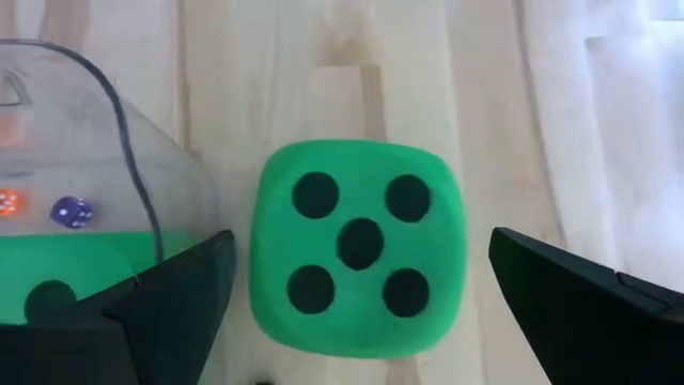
Relative to the camera, is the surface at (x=405, y=171) nearer than the surface at (x=50, y=127)? Answer yes or no.
Yes
Relative to the camera, is the tray wall at (x=160, y=160) nearer than the surface at (x=412, y=272)? Answer yes or no.
No
Relative to the camera, is the surface at (x=568, y=276) nearer than the surface at (x=367, y=33)? Answer yes or no.
Yes
Give me the depth of the surface at (x=459, y=137).
About 20.9 cm
please estimate depth for the surface at (x=661, y=80)
About 21.7 cm
distance from the surface at (x=568, y=276) to the tray wall at (x=160, y=160)?
About 20.2 cm
How far are the surface at (x=367, y=33) and the surface at (x=405, y=171) from each other?
About 12.8 cm
I'm wondering how far the surface at (x=459, y=137) is from the surface at (x=50, y=127).
About 24.1 cm
